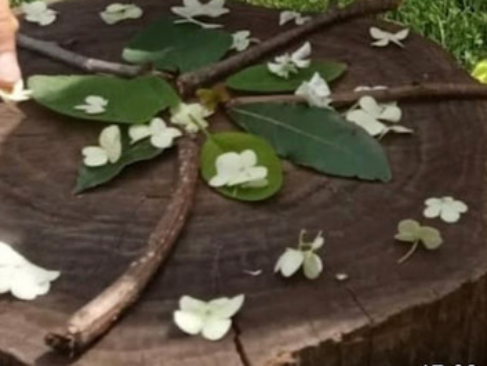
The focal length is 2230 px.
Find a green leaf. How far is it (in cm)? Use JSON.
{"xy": [316, 138], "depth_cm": 91.3}
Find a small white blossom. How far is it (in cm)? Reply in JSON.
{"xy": [15, 274], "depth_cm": 84.8}
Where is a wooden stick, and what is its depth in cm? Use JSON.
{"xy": [284, 39], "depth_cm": 99.6}
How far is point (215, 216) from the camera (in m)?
0.880
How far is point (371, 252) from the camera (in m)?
0.859
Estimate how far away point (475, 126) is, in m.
0.932
